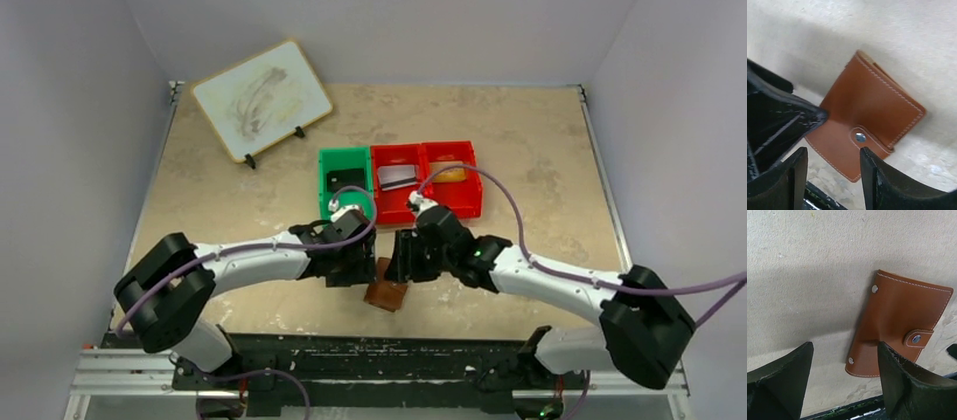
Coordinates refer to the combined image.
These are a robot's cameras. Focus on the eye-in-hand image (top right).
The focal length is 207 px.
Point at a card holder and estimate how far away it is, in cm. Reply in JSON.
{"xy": [871, 118], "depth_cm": 17.2}
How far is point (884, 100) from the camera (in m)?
0.16
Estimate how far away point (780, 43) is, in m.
0.22
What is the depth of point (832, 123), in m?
0.19
